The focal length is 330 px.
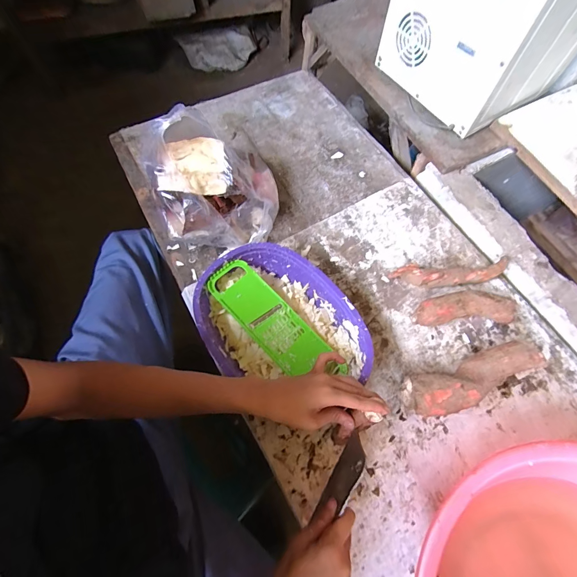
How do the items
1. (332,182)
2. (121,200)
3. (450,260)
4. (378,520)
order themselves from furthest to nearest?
(121,200), (332,182), (450,260), (378,520)

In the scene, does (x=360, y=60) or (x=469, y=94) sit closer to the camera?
(x=469, y=94)

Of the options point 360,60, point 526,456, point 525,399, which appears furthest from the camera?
point 360,60

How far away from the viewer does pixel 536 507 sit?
0.452 m

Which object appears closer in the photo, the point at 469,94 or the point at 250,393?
the point at 250,393

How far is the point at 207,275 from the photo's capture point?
0.544 meters

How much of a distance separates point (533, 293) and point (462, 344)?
0.188 meters

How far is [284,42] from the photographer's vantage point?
68.27 inches

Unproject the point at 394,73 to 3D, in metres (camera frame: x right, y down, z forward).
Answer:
(0.258, -0.526, 0.802)

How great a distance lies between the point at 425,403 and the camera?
48.9 centimetres

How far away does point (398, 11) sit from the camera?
28.41 inches

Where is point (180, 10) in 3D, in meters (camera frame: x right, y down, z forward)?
(-0.485, -1.252, 1.473)

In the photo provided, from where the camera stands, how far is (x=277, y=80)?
2.870 ft

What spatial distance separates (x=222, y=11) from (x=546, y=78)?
1.518 m

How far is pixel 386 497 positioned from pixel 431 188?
24.61 inches

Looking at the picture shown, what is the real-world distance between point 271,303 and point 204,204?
0.681 feet

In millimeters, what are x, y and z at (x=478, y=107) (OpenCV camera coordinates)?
(383, -365, 662)

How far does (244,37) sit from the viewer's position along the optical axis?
1837 millimetres

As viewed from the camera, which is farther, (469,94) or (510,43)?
(469,94)

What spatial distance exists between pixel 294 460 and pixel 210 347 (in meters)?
0.213

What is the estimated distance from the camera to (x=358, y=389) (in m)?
0.448

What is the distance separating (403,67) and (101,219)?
121.0cm

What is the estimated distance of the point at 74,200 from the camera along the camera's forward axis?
1353mm
